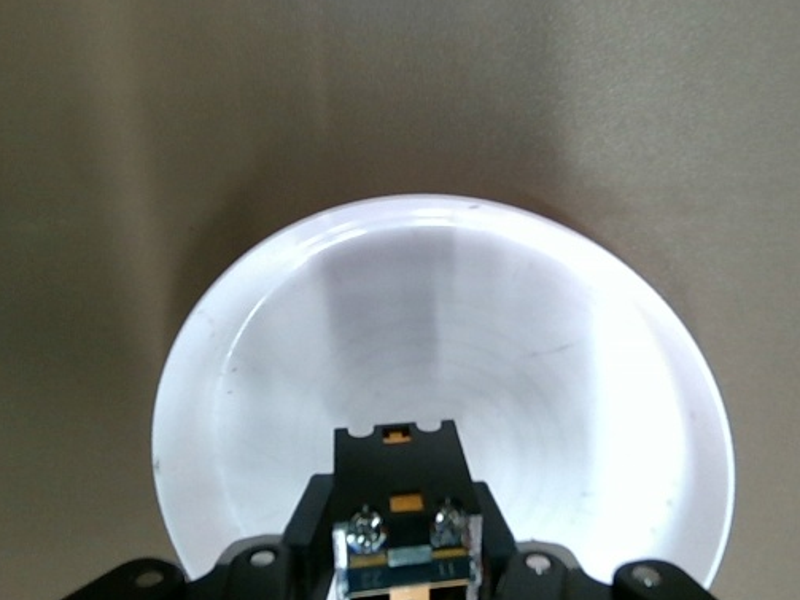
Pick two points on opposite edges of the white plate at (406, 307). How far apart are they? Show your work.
Physical size ≈ 17.4 cm
Edge pixels: (160, 384), (717, 392)
Size in the image = sqrt((717 - 160)^2 + (392 - 384)^2) = 557 px
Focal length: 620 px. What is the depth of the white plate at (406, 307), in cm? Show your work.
Depth = focal length * physical size / size in the image = 620 * 17.4 / 557 = 19.4 cm
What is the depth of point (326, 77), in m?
0.190
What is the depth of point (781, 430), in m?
0.199
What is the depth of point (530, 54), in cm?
18.2
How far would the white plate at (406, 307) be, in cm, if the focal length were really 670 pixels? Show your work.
Depth = focal length * physical size / size in the image = 670 * 17.4 / 557 = 20.9 cm
